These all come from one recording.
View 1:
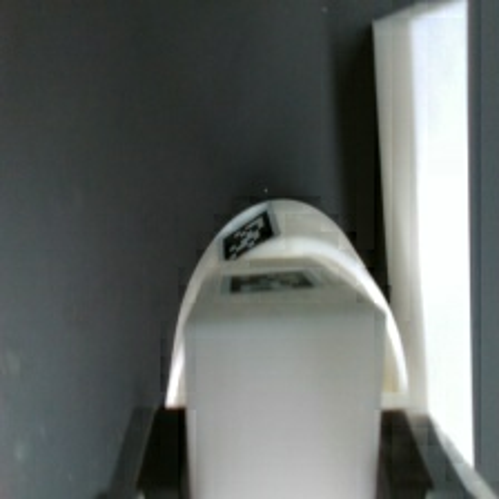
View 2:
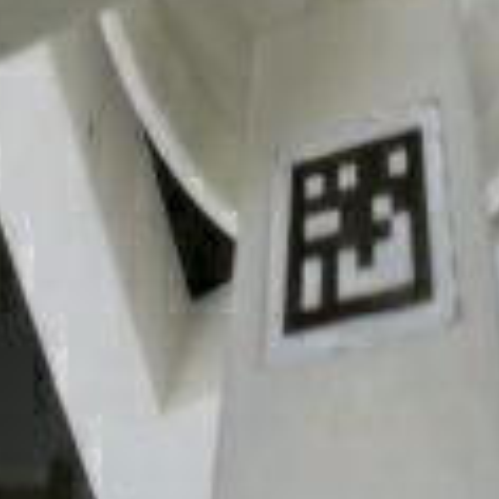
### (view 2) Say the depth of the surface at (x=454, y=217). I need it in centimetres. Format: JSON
{"answer_cm": 8.5}

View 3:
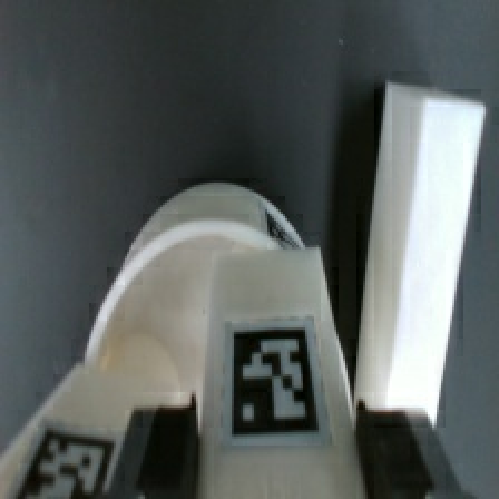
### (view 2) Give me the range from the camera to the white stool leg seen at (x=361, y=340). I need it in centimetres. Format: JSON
{"answer_cm": 8.2}

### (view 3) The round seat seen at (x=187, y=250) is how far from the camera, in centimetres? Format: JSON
{"answer_cm": 13.7}

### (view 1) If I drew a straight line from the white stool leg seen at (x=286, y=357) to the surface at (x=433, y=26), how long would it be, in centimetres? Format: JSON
{"answer_cm": 9.2}

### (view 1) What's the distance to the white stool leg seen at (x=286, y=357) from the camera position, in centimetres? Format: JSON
{"answer_cm": 7.3}

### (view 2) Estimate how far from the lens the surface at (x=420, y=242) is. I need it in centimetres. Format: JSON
{"answer_cm": 8.5}

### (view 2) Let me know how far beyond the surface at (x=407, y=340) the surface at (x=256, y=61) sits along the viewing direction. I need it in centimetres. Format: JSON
{"answer_cm": 3.4}

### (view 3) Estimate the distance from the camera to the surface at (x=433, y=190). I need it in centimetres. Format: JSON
{"answer_cm": 11.4}

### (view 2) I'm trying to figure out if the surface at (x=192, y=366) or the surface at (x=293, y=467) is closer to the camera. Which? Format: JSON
{"answer": "surface at (x=293, y=467)"}

